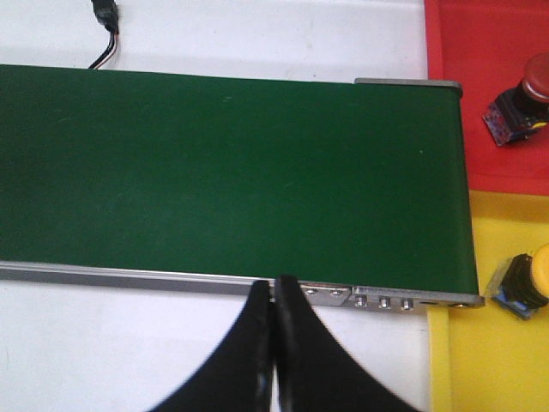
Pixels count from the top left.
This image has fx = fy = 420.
- Where along the depth axis is the point at (x=269, y=379), counting from the camera, in cm? A rough figure will do.
- 8cm.
- Please tell me the depth of the point at (x=112, y=50) as seen from the camera. I need it in cm. A rough figure will do.
- 41cm.
- is the point at (x=370, y=173) further away than 21cm from cam
Return a boolean.
- True
